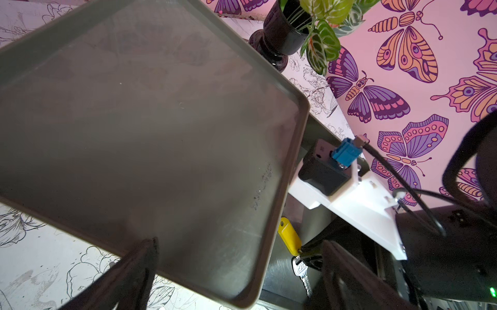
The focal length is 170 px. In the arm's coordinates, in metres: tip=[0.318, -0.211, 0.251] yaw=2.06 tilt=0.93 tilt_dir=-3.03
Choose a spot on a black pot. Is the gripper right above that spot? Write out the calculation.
Black pot: pixel (277, 41)
Going straight down, the gripper lands at: (219, 244)
Offset right in the image ≈ 0.127 m
Offset up in the image ≈ 0.328 m
Image right, in the arm's axes = (cos(yaw), sin(yaw)) = (cos(2.06), sin(2.06)) = (-0.470, 0.883)
Image up, in the arm's axes = (-sin(yaw), cos(yaw)) = (-0.883, -0.470)
Move = offset right * image right + offset up * image up = 0.127 * (-0.470, 0.883) + 0.328 * (-0.883, -0.470) = (-0.349, -0.042) m
New position = tip + move = (0.318, -0.211) + (-0.349, -0.042) = (-0.031, -0.253) m
Distance to move = sqrt((-0.349)^2 + (-0.042)^2) = 0.352 m
Lined up (within 0.02 m)? 0.352 >= 0.02, so no
